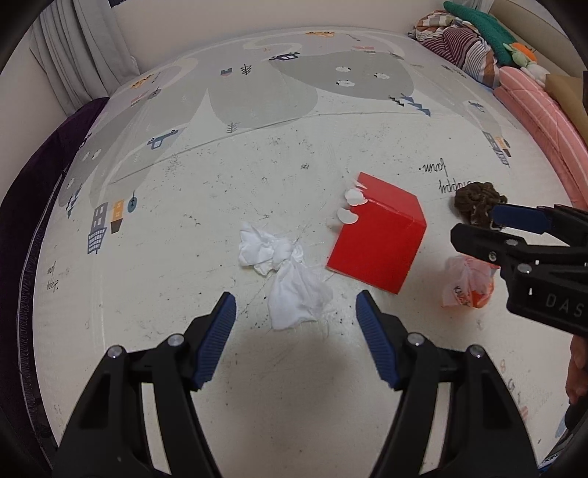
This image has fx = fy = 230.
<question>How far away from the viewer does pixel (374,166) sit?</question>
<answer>0.300 m.</answer>
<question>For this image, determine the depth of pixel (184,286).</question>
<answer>0.250 m.</answer>
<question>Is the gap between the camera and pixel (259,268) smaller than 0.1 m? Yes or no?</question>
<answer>No.</answer>
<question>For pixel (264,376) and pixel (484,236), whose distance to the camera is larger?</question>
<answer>Pixel (264,376).</answer>
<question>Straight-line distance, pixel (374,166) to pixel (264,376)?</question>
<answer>0.307 m.</answer>
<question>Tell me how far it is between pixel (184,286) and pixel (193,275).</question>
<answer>0.018 m.</answer>
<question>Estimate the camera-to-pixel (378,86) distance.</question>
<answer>0.407 m.</answer>
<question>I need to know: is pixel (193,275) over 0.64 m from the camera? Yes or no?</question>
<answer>No.</answer>
